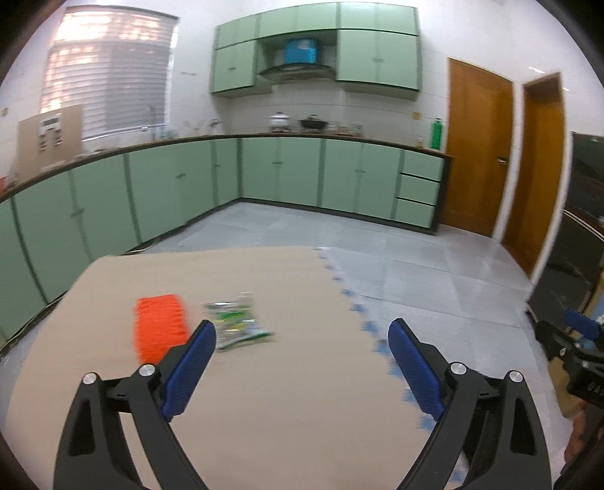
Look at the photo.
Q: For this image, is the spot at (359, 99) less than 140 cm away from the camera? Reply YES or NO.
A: NO.
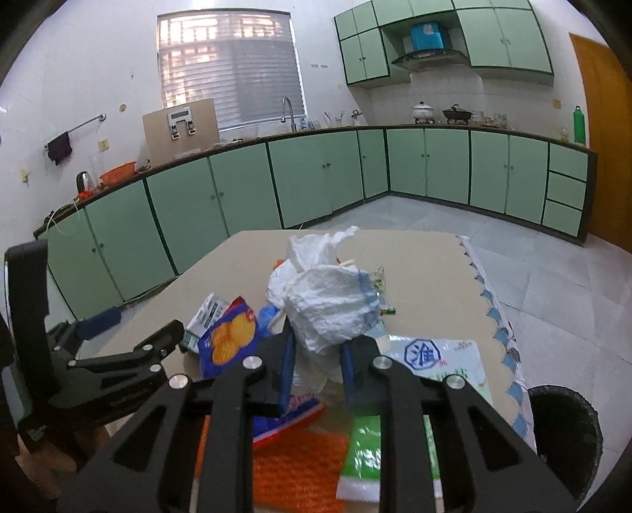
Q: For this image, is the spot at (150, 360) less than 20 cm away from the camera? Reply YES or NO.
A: YES.
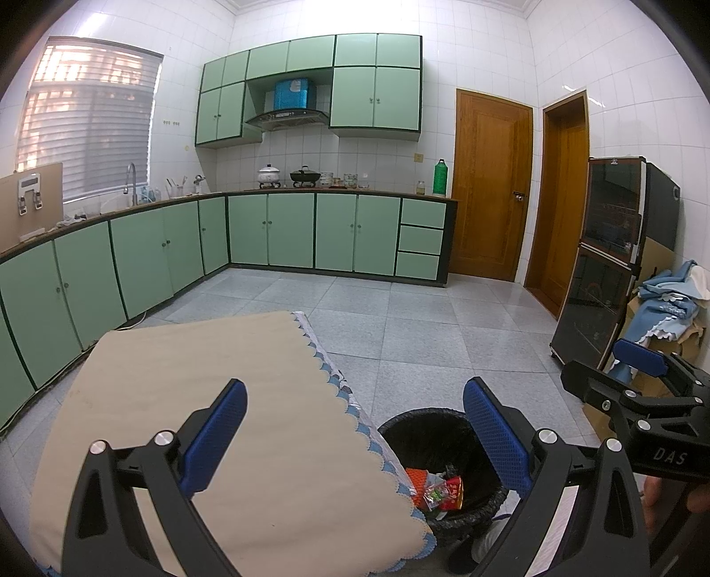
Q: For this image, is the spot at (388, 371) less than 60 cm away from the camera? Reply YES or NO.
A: NO.
